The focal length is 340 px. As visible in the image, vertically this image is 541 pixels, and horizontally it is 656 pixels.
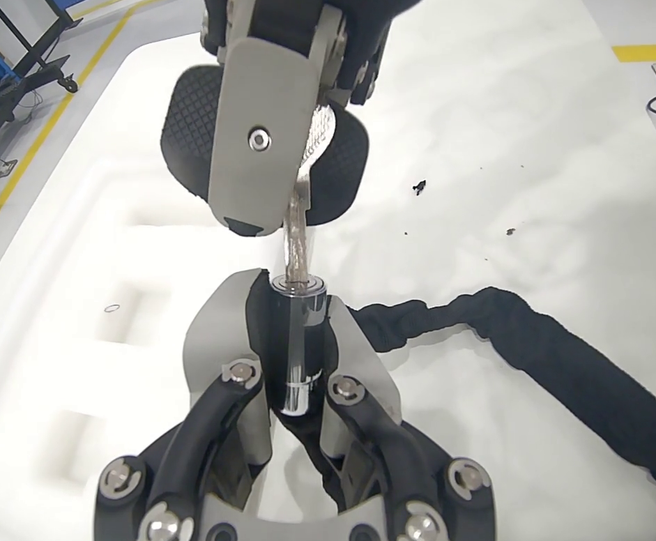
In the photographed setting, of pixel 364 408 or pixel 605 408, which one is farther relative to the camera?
pixel 605 408

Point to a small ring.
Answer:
(113, 308)

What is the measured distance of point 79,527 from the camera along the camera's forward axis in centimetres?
14.3

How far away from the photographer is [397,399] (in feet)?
0.292

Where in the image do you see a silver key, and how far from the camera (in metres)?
(297, 245), 0.107 metres

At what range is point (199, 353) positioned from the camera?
93 mm

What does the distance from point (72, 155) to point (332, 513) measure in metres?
0.464

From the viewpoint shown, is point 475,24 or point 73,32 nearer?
point 475,24

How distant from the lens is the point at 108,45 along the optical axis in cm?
217.4

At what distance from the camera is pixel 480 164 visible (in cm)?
28.2

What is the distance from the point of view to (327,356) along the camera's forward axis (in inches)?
4.20

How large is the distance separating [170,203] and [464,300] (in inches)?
9.02

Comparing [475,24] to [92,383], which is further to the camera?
[475,24]

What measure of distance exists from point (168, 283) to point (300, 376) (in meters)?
0.157

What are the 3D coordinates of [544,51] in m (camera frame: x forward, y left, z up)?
(0.347, -0.211, 0.213)

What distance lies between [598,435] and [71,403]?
0.299m

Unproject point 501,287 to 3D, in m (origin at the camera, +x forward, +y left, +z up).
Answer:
(0.223, -0.112, -0.011)

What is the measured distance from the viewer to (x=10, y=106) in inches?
70.03

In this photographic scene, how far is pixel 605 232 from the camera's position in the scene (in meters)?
0.234
